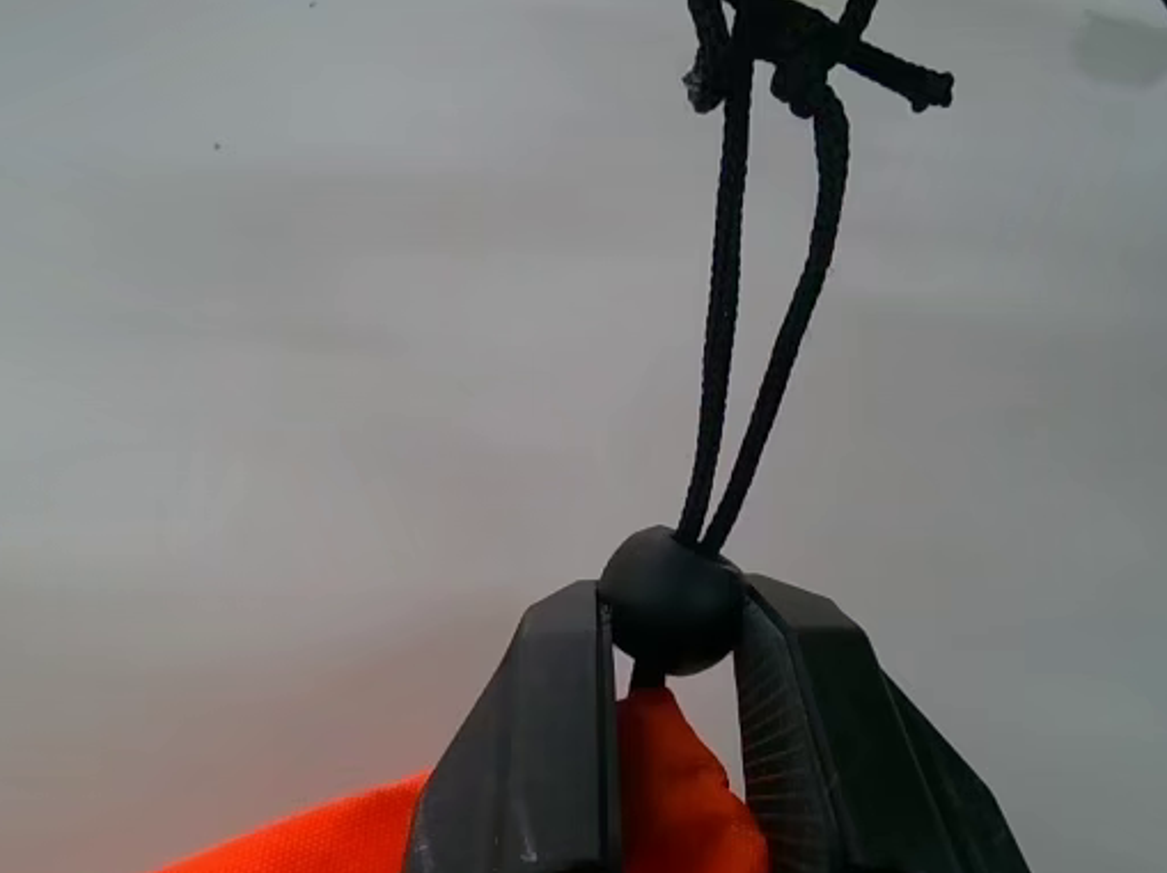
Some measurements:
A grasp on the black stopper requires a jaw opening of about 16 mm.
